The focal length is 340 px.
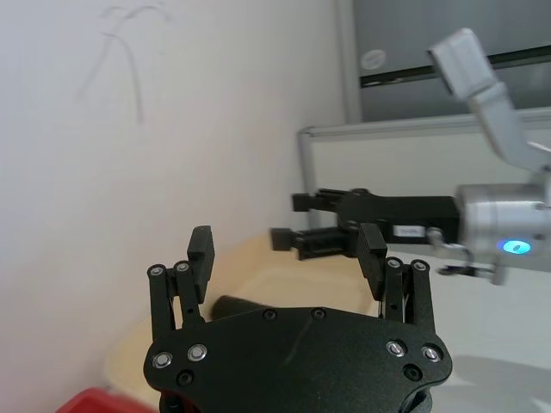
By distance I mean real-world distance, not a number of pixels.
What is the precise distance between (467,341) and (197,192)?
1.530ft

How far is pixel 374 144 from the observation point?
2.267ft

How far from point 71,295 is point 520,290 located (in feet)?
2.377

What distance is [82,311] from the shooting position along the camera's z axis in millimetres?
398

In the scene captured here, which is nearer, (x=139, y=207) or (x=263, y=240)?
(x=139, y=207)

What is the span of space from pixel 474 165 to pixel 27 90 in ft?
2.230

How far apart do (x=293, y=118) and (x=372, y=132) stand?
0.560 feet

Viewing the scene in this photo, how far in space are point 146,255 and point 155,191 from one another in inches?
3.46

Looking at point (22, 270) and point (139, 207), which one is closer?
point (22, 270)

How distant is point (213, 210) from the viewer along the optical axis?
0.556 m

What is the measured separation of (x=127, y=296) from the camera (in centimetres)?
44.5

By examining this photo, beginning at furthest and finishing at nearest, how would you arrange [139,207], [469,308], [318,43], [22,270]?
[318,43]
[469,308]
[139,207]
[22,270]

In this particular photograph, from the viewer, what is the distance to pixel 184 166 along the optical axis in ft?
1.621

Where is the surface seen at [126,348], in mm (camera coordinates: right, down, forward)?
(-179, 170, 404)

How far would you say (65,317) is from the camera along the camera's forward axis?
382 mm

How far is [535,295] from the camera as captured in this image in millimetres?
591

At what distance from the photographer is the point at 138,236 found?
17.25 inches

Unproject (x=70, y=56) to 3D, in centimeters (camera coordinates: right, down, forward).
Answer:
(-20.8, -15.4, 34.1)

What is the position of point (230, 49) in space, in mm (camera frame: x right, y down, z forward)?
(-71, -255, 542)

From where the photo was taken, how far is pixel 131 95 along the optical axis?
408 mm

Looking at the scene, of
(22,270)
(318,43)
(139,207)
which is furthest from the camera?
(318,43)

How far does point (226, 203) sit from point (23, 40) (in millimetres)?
349
